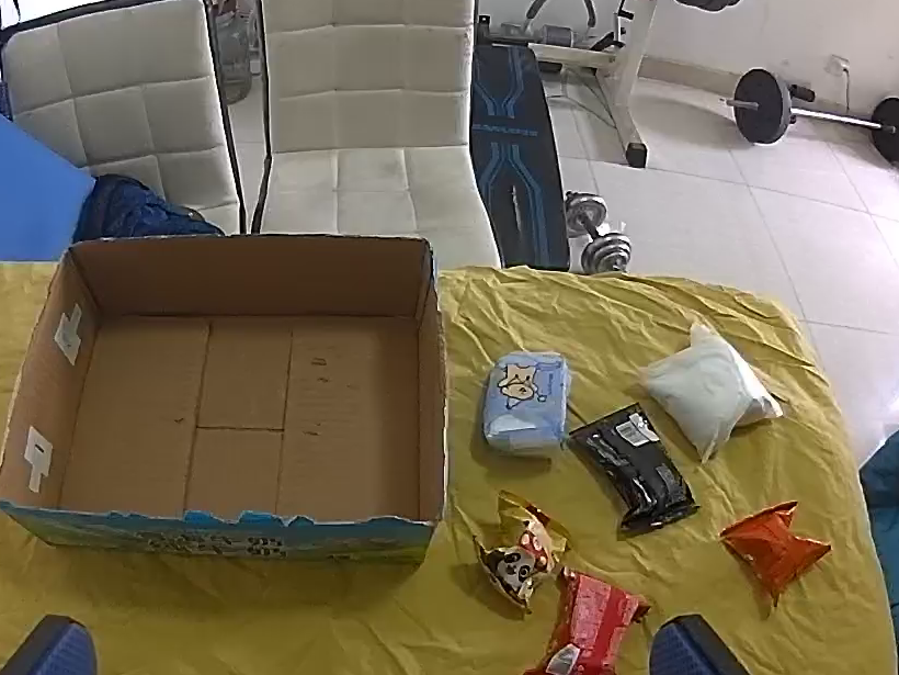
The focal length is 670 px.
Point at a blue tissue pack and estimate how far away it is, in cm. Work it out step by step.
Location: (528, 382)
Edge pixels: (484, 399), (566, 405)
Size in pixels = √((566 - 484)² + (405 - 399)²) = 82 px
True size ≈ 7.2 cm
Distance from the camera = focal length × true size / size in pixels = 670 × 7.2 / 82 = 58.8 cm
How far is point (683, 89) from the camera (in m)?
2.139
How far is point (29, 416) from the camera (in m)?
0.497
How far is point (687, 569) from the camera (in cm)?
52.4
